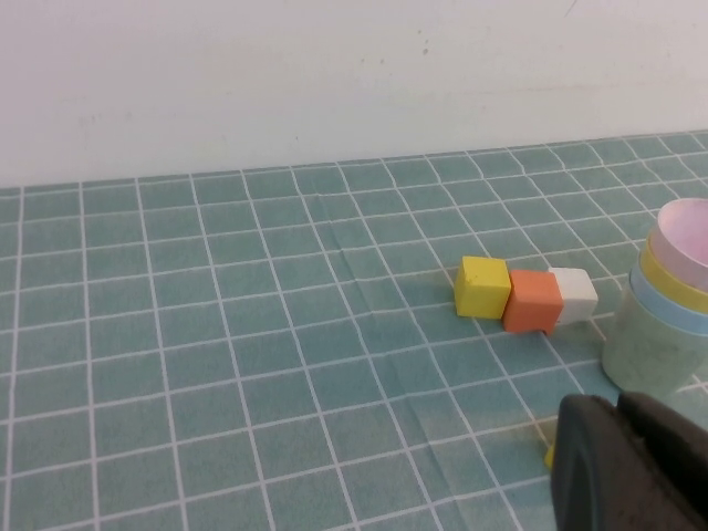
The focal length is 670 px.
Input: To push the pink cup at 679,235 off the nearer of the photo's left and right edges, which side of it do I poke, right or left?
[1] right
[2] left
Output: [2]
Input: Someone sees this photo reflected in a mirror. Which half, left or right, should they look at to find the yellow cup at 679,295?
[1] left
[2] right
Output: [1]
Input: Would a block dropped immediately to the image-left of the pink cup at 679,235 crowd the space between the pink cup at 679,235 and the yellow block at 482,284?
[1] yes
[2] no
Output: [1]
